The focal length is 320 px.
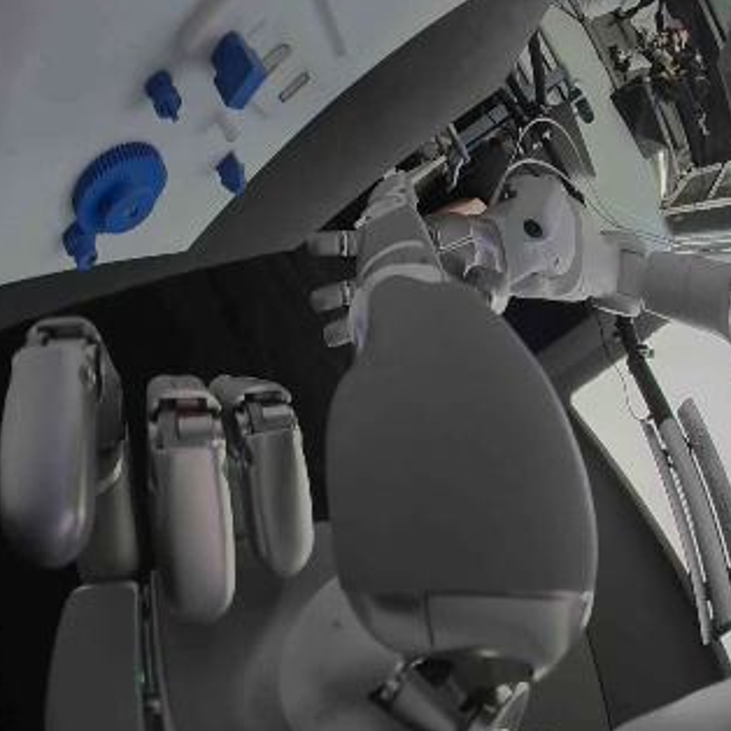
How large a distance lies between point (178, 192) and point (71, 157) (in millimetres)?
108

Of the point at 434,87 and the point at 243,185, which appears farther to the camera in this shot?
the point at 434,87

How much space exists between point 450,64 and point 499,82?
0.315m

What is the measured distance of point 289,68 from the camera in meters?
0.157

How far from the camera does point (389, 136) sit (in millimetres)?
447

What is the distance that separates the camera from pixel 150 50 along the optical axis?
0.085 meters

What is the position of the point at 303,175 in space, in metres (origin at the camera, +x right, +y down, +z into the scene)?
(-0.075, -0.198, 0.371)

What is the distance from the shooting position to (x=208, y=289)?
2.805 feet

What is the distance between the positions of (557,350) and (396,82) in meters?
3.259

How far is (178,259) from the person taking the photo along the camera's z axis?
1.028 ft

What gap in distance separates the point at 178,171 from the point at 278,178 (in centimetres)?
16.3

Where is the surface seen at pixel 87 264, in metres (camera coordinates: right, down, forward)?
(-0.174, -0.051, 0.142)

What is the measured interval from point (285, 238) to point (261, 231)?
14.1 cm

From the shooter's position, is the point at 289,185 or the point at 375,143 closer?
the point at 289,185

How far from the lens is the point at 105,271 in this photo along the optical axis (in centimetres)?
20.5

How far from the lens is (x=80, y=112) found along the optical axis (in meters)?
0.080

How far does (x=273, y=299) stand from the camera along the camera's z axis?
3.986ft

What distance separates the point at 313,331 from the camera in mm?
1494

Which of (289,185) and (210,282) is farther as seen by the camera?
(210,282)

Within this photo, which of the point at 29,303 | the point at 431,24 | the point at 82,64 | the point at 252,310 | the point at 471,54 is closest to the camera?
the point at 82,64

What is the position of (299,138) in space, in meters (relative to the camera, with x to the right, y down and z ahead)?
(-0.061, -0.181, 0.274)

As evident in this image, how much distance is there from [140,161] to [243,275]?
988 millimetres

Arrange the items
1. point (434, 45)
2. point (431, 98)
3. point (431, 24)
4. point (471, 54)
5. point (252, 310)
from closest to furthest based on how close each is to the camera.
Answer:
point (431, 24) → point (434, 45) → point (471, 54) → point (431, 98) → point (252, 310)
